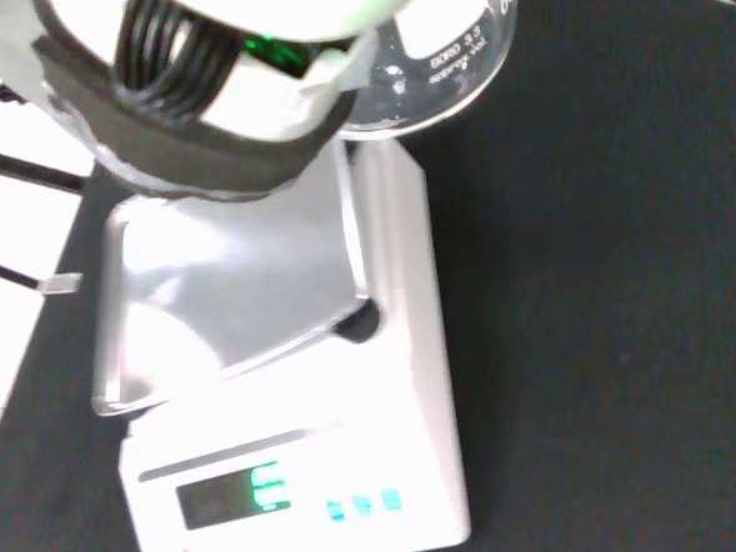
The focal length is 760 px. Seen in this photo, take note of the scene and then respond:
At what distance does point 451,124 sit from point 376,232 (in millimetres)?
131

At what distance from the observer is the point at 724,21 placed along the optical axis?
44.6 centimetres

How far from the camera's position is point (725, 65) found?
1.419 ft

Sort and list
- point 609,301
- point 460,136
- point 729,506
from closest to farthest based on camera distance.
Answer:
point 729,506 < point 609,301 < point 460,136

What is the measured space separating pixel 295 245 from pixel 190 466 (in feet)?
0.461

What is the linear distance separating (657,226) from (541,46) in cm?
16.4

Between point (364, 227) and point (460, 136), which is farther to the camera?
point (460, 136)

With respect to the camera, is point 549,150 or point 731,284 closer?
point 731,284

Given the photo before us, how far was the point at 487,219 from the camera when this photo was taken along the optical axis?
46.8cm

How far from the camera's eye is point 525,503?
0.383 m

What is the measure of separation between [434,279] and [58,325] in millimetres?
361

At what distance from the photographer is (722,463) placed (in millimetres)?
347

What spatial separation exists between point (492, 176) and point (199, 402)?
0.227 meters

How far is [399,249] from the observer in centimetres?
42.5

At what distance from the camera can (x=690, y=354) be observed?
0.374 metres

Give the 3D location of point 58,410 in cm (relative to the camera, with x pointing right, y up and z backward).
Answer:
(-24.2, -10.5, -60.1)

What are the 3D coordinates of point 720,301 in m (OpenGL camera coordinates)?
(0.172, -0.013, -0.378)

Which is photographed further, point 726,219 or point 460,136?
point 460,136

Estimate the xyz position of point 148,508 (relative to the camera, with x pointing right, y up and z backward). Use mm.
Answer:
(-128, -136, -450)

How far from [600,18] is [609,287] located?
0.632 feet

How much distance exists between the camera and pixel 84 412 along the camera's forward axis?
0.584 m

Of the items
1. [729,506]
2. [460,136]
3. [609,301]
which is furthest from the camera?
[460,136]

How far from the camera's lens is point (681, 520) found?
1.132ft
